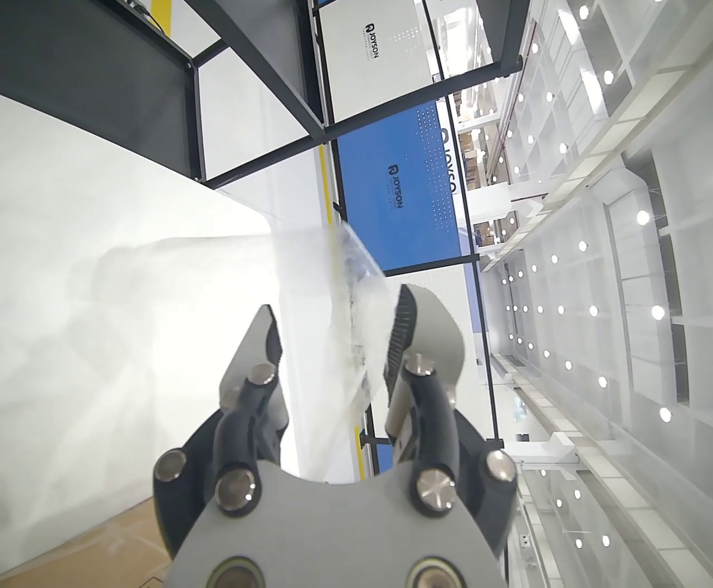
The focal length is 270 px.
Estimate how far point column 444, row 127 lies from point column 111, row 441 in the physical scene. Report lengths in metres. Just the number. 2.67
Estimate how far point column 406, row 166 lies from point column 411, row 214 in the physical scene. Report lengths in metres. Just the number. 0.42
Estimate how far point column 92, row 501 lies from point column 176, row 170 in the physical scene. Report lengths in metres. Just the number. 0.69
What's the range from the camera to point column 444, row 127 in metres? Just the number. 2.16
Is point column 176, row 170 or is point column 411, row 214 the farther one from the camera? point column 411, row 214
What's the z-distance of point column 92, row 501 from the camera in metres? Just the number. 0.23
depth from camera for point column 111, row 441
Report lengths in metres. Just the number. 0.25
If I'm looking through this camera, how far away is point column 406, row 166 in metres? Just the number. 2.26
